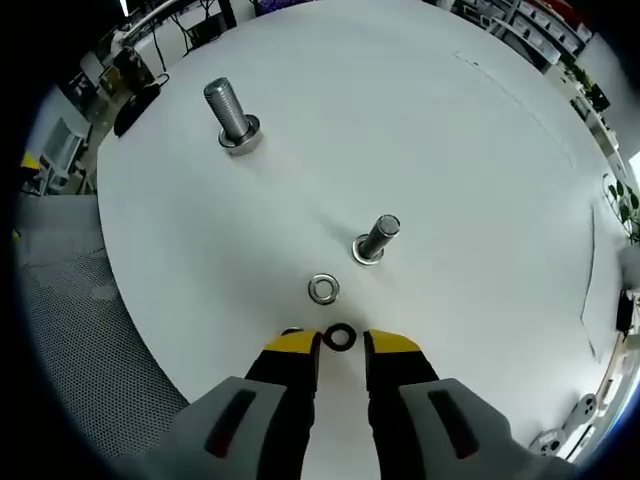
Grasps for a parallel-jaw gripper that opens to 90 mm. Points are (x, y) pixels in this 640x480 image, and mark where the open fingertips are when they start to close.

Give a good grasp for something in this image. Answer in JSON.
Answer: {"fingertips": [[327, 214], [420, 270]]}

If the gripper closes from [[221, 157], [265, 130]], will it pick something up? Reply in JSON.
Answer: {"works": false, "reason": "misses"}

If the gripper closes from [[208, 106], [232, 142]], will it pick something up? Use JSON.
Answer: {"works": true}

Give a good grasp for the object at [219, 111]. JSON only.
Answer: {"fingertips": [[210, 122], [248, 100]]}

